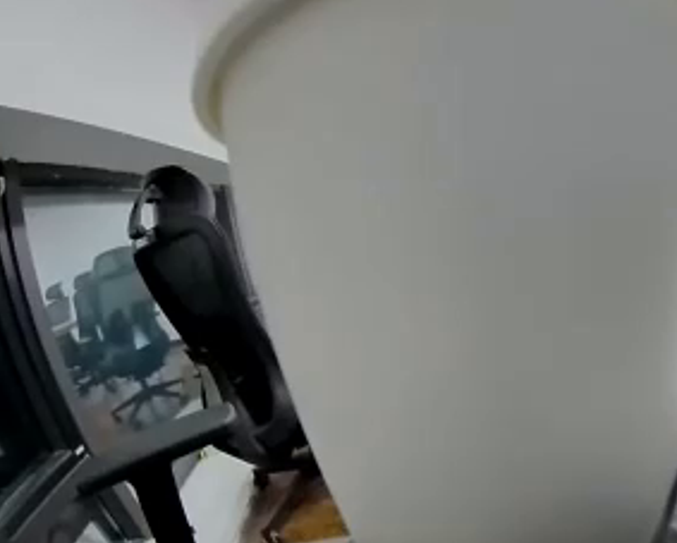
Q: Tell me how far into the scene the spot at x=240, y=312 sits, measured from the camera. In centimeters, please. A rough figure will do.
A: 95 cm
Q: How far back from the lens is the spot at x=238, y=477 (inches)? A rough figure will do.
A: 52 in
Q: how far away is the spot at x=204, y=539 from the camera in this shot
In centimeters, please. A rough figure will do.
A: 106 cm
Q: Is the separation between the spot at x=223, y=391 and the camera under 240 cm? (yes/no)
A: yes
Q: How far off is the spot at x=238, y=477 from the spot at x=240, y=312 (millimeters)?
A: 772 mm
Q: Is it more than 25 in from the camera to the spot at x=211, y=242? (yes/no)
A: yes
